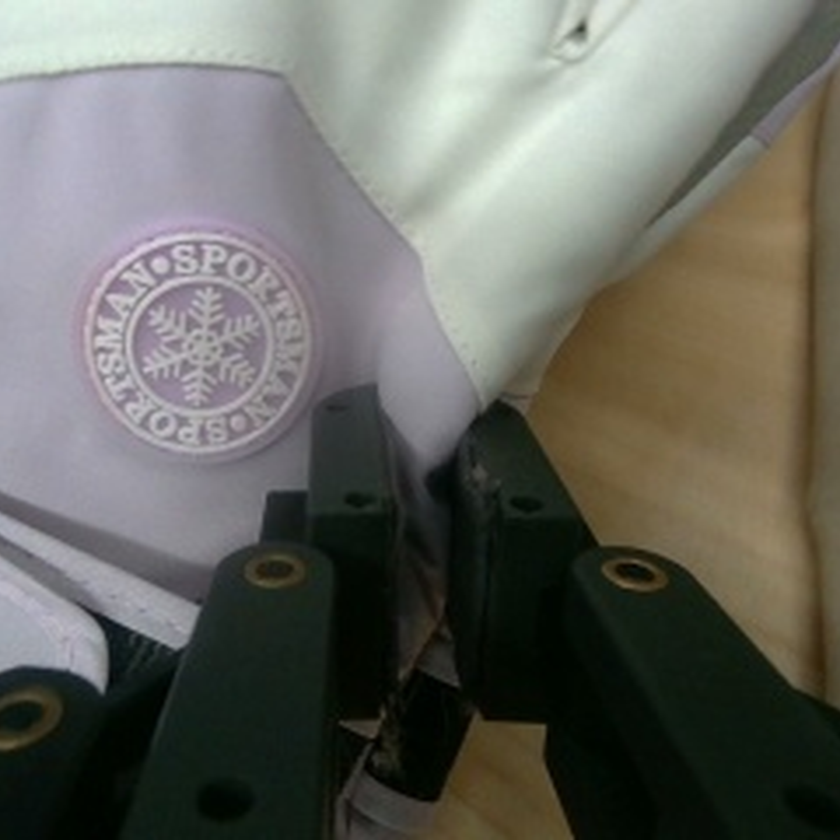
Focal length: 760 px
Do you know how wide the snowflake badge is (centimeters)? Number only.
2.7
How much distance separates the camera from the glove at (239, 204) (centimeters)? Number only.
8.8
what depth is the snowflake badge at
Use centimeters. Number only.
9.0
